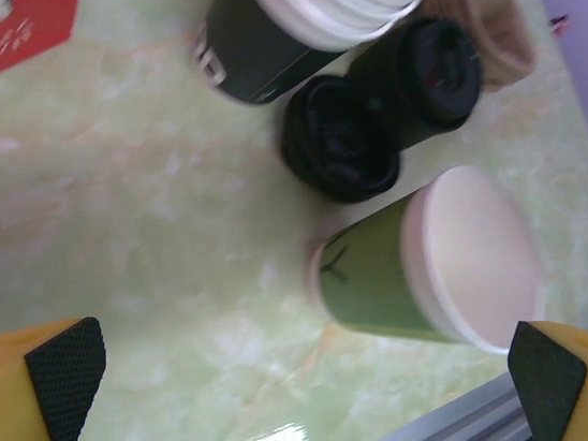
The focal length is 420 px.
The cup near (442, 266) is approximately 73mm in width.
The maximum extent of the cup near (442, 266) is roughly 106mm.
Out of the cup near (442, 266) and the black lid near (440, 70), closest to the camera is the cup.
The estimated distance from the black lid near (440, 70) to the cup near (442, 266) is 175mm.
